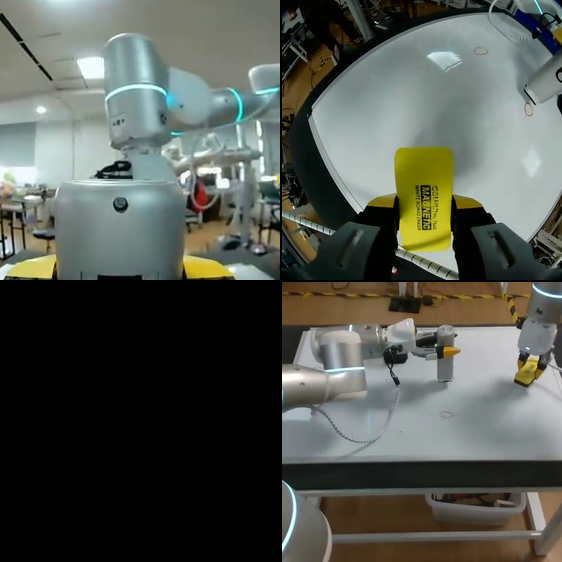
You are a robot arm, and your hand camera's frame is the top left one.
<question>Please tell me the depth of point column 15, row 69 as seen from the camera.</question>
<answer>Somewhere near 9.3 ft.</answer>
<question>Which one is more in the foreground, point column 97, row 114 or point column 203, row 10?</question>
<answer>That's point column 203, row 10.</answer>
<question>depth from camera for point column 132, row 5</question>
<answer>6.4 ft from the camera.</answer>
<question>Checking: how far is point column 235, row 43 from my camera right now?</question>
<answer>It's 8.2 ft away.</answer>
<question>How much distance separates the camera from point column 89, row 43?</question>
<answer>Maybe 8.3 ft.</answer>
